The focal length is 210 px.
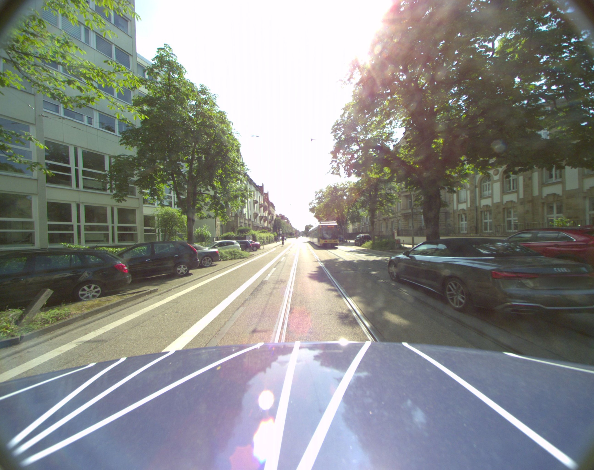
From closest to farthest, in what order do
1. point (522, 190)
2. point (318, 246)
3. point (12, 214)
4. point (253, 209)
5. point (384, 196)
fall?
point (12, 214) → point (522, 190) → point (384, 196) → point (318, 246) → point (253, 209)

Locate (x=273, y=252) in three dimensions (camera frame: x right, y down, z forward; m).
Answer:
(-2.76, 1.67, 22.97)

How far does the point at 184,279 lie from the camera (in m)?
9.14

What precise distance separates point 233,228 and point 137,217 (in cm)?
2224

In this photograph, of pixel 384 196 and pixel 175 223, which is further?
pixel 384 196

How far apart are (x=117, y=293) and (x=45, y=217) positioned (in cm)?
1041

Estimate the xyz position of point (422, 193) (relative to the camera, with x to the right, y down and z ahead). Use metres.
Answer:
(8.91, -3.12, 14.93)

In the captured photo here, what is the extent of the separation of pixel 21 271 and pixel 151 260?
3437 millimetres

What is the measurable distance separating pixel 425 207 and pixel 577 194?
10497mm

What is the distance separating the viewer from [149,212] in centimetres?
2101

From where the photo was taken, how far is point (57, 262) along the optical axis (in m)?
5.26

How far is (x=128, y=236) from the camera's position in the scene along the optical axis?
1757 cm

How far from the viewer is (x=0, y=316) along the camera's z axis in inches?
183

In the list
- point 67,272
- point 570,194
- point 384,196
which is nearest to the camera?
point 67,272

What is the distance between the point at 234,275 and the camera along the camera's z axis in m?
9.89

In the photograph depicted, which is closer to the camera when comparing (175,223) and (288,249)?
(175,223)

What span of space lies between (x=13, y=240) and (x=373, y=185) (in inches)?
1137

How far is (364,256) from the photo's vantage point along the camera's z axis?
15.5 meters

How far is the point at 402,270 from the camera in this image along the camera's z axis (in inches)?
241

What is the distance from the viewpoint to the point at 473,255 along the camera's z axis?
12.8 ft

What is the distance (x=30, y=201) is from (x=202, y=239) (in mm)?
14011

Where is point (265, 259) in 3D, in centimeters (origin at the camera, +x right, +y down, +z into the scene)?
(-250, 172, 1607)
